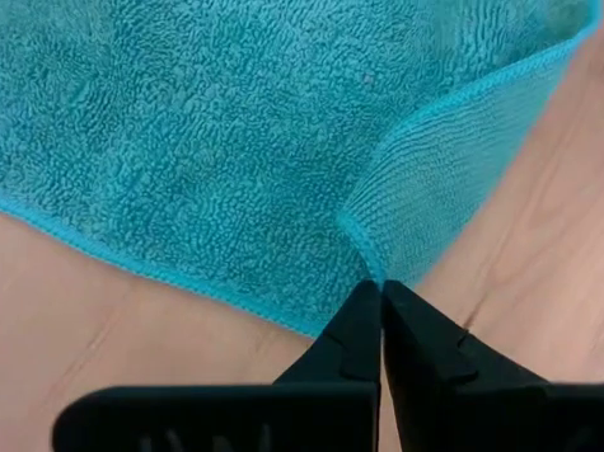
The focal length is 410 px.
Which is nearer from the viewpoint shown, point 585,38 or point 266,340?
point 266,340

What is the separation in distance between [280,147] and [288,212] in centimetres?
2.4

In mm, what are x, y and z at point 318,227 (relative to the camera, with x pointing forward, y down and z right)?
(138, 1, 6)

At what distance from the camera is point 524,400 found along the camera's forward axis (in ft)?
0.12

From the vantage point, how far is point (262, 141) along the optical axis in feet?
0.48

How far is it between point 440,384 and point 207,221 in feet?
0.32

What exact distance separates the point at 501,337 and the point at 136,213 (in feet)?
0.42

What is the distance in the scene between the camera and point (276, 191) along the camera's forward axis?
14.1 centimetres

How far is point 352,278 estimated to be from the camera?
13.3cm

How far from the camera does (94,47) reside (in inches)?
6.00

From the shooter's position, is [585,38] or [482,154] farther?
[585,38]

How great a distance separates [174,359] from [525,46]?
6.66 inches

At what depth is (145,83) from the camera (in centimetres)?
14.9

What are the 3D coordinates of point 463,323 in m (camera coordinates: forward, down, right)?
(0.134, 0.033, 0.055)

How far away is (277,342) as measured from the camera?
0.13m

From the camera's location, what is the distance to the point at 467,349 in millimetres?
65

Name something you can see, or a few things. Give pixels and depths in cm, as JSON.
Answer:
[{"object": "teal towel", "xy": [181, 139], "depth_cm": 14.5}]
